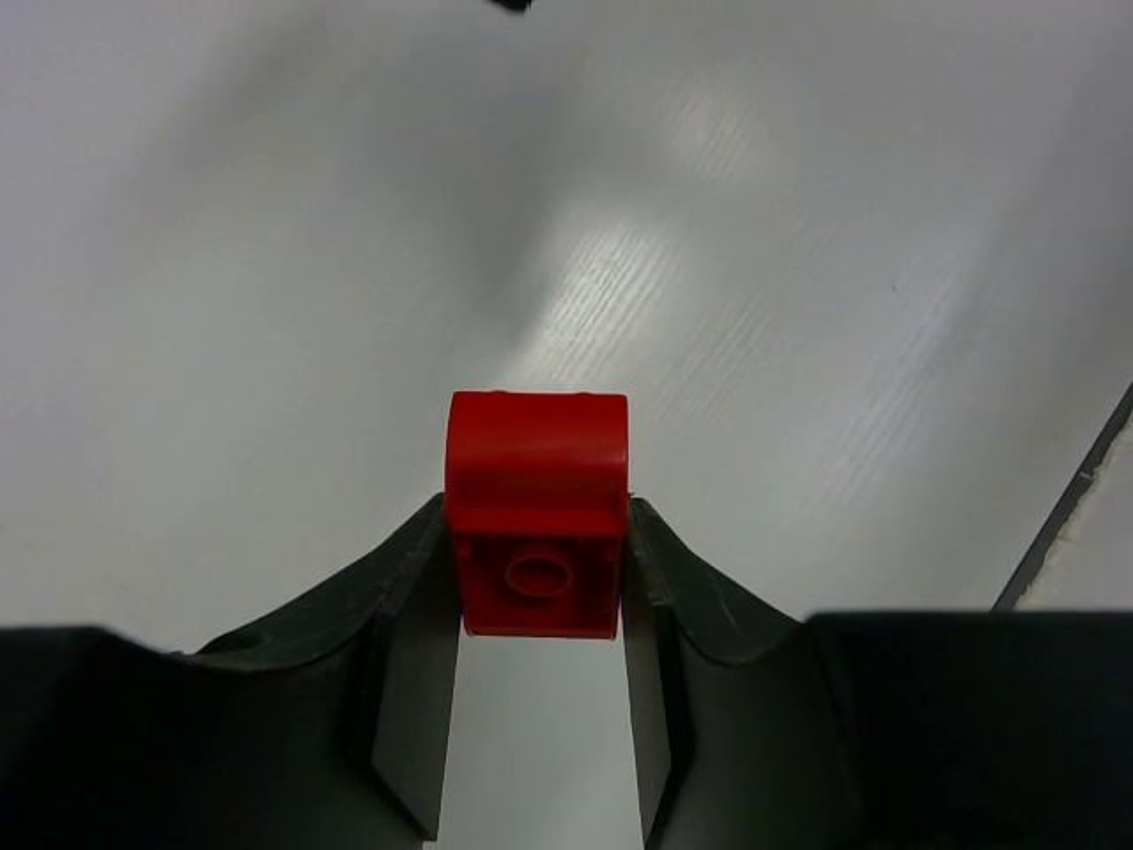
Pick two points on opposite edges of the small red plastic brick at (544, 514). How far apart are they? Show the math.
Actual size: about 3.1 cm
Edge pixels: (446, 513), (626, 516)
Size in pixels = sqrt((626 - 446)^2 + (516 - 513)^2) = 180 px
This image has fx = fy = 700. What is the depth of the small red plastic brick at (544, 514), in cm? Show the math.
Depth = focal length * actual size / size in pixels = 700 * 3.1 / 180 = 12.1 cm
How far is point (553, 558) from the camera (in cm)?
12.2
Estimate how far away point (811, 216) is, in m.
0.333
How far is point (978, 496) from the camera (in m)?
0.332
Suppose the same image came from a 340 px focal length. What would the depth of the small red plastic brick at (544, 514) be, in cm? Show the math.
Depth = focal length * actual size / size in pixels = 340 * 3.1 / 180 = 5.9 cm
